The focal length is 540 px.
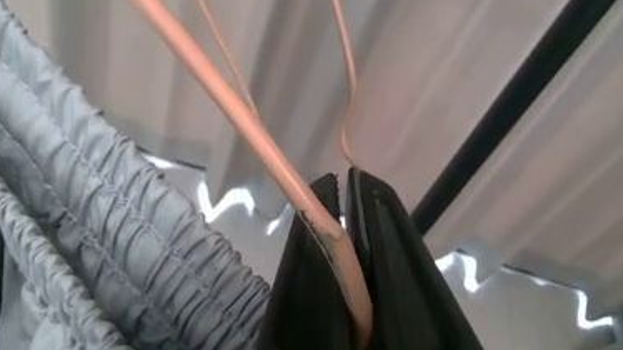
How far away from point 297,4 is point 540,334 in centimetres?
110.6

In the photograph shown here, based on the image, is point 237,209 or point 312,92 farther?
point 237,209

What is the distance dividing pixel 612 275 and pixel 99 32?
4.903 feet

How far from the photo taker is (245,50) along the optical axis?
1.173 metres

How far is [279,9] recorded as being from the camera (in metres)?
1.092

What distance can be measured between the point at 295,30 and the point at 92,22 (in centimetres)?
44.2

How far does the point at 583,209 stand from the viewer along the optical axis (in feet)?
4.486

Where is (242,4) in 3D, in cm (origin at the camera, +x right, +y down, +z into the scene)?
(-14.2, -34.4, 111.3)

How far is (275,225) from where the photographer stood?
1.431 meters

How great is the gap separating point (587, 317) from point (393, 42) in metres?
1.054

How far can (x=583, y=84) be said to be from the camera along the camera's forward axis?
1095 mm

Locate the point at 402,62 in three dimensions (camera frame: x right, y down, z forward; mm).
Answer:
(186, -231, 1146)

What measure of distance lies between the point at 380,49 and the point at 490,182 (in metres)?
0.421

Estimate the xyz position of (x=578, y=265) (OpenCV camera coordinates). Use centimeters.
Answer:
(76.4, 26.2, 155.5)

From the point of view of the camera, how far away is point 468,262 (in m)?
1.546

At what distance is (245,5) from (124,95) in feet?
1.367

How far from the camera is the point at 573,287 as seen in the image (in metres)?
1.618

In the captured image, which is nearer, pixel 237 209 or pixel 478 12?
pixel 478 12

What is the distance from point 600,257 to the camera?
1.511m

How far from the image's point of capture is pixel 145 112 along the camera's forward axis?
1.351 m

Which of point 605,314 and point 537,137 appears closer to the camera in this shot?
point 537,137
